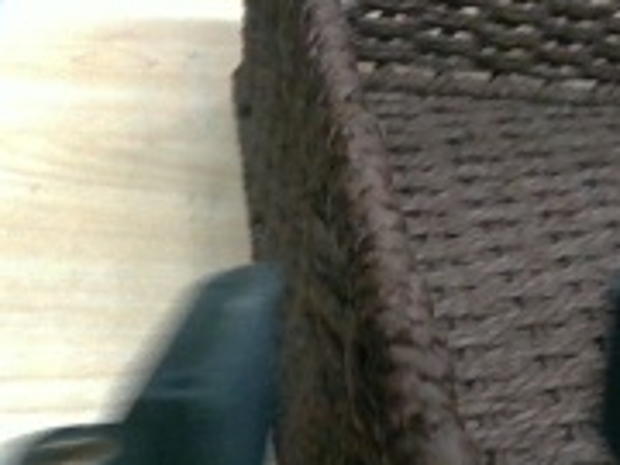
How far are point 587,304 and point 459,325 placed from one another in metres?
0.047

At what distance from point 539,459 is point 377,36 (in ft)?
0.552

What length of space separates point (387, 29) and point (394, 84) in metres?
0.024

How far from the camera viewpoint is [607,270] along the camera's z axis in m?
0.251

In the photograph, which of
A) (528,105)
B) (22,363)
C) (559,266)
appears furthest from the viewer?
(528,105)

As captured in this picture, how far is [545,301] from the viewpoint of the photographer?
0.782ft

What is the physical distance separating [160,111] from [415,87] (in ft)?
0.329

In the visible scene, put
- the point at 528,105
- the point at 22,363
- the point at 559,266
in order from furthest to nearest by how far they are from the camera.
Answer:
the point at 528,105 > the point at 559,266 > the point at 22,363

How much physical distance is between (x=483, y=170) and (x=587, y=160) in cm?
4.7

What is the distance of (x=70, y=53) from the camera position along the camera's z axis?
31.8 cm

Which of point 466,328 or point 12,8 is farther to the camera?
point 12,8

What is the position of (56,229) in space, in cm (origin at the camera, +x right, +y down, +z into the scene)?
(-8.0, 0.0, 24.9)

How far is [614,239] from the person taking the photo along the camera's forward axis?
262mm

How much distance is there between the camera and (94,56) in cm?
31.7

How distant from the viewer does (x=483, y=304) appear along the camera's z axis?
23.4 centimetres

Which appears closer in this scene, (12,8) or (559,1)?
(559,1)

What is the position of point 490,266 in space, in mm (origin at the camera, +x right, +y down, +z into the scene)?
(61, 12, 246)

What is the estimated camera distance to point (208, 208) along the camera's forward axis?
10.33 inches

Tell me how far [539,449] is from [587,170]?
0.128 meters

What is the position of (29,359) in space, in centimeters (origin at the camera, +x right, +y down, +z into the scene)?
(-7.8, 3.6, 21.3)

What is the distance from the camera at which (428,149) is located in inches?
11.09

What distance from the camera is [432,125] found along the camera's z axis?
0.292 meters
